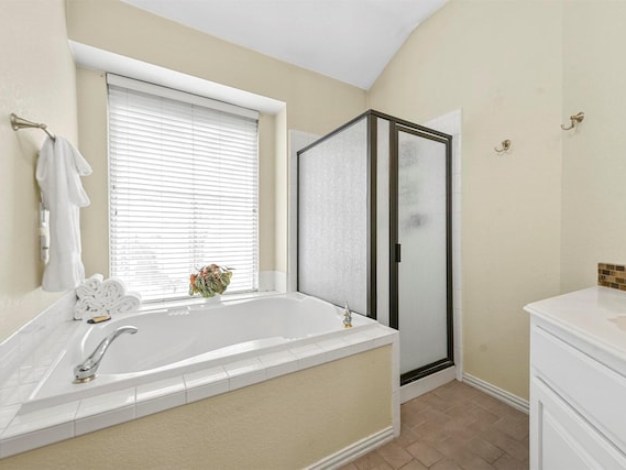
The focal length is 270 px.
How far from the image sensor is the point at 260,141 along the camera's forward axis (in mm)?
2677

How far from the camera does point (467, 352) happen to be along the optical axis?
2.08 m

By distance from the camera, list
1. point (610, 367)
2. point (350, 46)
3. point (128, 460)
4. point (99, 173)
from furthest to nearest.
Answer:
point (350, 46) > point (99, 173) > point (128, 460) > point (610, 367)

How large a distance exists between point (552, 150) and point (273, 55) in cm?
221

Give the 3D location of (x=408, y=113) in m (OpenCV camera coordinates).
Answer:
(0.89, -1.13, 2.50)

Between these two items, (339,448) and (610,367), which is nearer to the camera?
(610,367)

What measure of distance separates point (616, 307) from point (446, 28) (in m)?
2.26

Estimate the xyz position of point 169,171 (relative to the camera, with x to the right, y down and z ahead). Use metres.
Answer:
(-1.22, -0.54, 2.30)

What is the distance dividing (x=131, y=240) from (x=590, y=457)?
269cm

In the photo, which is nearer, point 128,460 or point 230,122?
point 128,460

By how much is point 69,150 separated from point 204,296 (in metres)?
1.29

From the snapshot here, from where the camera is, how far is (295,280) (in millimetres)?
2547

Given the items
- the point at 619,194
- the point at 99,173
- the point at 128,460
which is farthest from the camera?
the point at 99,173

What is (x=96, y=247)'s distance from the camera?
202cm

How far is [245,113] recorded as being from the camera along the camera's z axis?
2590 millimetres

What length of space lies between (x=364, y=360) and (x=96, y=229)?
2.12m

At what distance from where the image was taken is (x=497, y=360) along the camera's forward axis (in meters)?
1.88

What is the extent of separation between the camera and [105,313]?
1.78m

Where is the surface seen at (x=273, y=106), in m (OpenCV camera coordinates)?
(-0.38, -1.22, 2.55)

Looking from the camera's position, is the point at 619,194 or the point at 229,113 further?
the point at 229,113

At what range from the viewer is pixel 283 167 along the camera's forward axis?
258 cm

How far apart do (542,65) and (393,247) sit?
1.43 metres

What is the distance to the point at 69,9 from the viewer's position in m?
1.70
